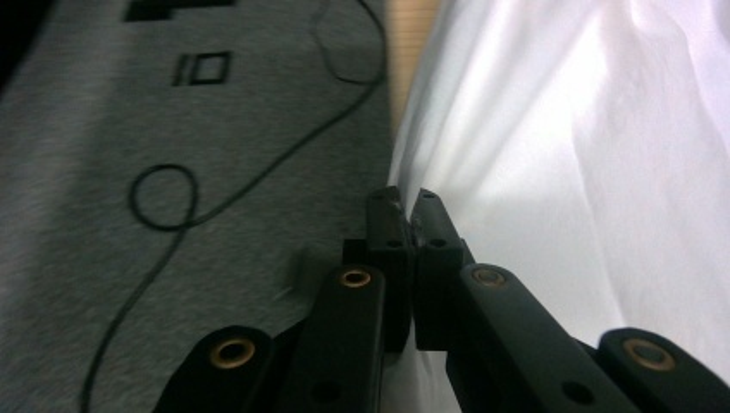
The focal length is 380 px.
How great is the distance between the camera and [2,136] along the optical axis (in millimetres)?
831

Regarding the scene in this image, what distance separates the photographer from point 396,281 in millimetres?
81
